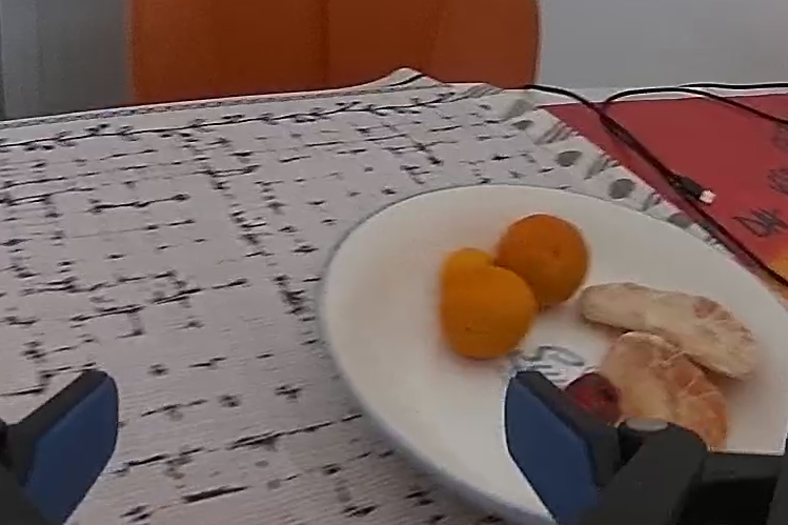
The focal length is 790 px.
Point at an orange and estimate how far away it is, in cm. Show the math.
Pixel: (542, 248)
Endpoints: (514, 223), (578, 287)
Size in the image = sqrt((578 - 514)^2 + (287 - 223)^2) = 91 px
Real size: about 4.0 cm
Distance = focal length * real size / size in the image = 790 * 4.0 / 91 = 34.7 cm
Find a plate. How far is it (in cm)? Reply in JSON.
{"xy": [437, 405], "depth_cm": 28.3}
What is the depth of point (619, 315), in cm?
32.2
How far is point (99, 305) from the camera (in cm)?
32.0
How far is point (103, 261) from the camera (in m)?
0.348
